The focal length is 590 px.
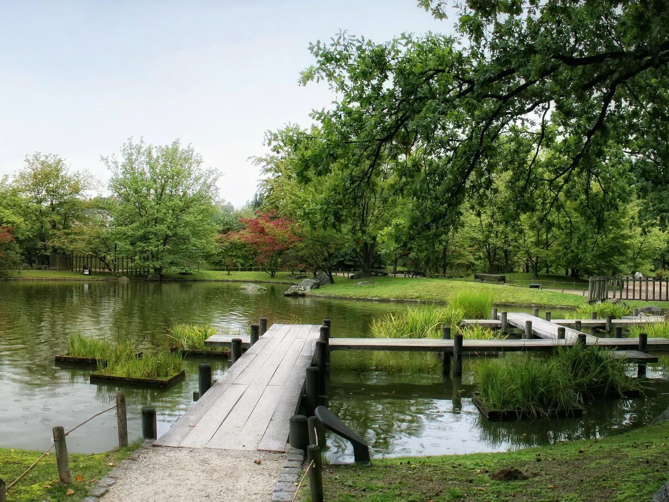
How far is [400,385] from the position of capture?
38.2 feet

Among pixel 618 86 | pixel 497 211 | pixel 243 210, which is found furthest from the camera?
pixel 243 210

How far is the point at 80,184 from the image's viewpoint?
4680 cm

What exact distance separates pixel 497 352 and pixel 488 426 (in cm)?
523

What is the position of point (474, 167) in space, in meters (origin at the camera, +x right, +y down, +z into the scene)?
(2.09, -1.25, 8.68)

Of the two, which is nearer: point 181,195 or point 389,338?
point 389,338

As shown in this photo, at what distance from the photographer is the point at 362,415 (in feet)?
31.0

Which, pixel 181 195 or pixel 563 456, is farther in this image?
pixel 181 195

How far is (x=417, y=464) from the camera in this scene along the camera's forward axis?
624 cm

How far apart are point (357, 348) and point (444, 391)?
2275 millimetres

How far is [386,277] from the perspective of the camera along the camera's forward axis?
123ft

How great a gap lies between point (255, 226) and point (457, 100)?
1424 inches

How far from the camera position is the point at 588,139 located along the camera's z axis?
345 inches

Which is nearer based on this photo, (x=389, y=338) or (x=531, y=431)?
(x=531, y=431)

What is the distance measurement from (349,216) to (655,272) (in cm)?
4246

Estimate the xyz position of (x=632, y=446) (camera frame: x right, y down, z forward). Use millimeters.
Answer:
(3305, 2165, 6340)

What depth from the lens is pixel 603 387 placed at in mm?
10462

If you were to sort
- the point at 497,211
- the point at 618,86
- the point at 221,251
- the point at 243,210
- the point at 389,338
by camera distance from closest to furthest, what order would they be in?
the point at 618,86 → the point at 497,211 → the point at 389,338 → the point at 221,251 → the point at 243,210

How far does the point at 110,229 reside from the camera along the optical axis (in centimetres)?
4439

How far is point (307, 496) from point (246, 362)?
5.18m

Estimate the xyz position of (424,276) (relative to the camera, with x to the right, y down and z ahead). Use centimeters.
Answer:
(636, 178, 4111)

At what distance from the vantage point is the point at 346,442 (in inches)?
309

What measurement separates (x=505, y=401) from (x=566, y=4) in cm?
585
